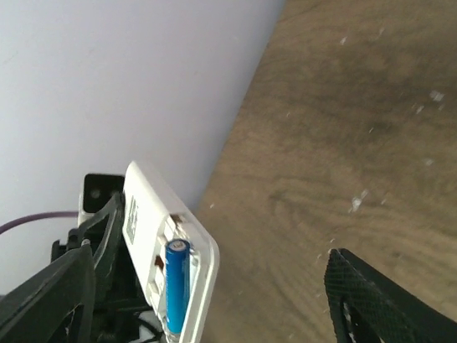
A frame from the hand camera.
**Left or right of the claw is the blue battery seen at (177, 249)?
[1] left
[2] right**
[1]

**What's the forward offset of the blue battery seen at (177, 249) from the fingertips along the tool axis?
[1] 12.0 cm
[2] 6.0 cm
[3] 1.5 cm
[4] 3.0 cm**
[4]

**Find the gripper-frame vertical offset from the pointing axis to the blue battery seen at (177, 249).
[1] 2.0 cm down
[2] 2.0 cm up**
[1]

